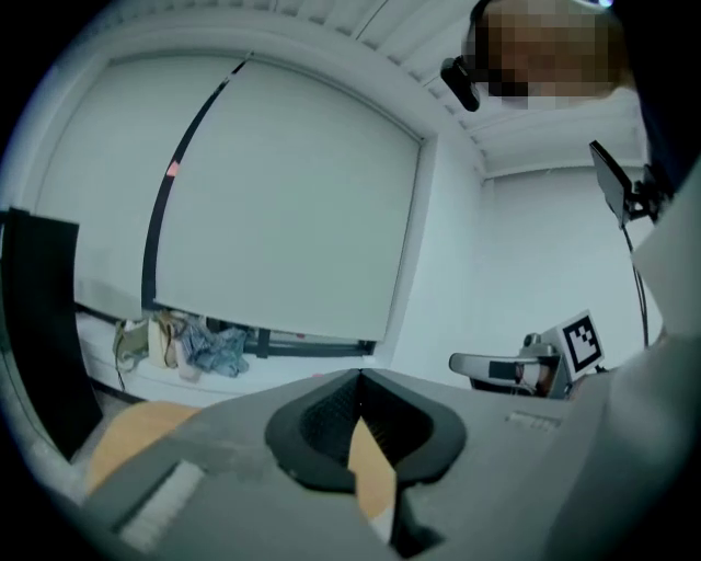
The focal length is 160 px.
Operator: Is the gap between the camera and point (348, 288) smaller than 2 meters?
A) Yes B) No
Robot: A
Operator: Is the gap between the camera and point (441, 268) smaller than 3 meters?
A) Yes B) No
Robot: A
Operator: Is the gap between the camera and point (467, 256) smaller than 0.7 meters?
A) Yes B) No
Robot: B
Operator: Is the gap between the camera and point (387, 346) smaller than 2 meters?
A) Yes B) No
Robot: A
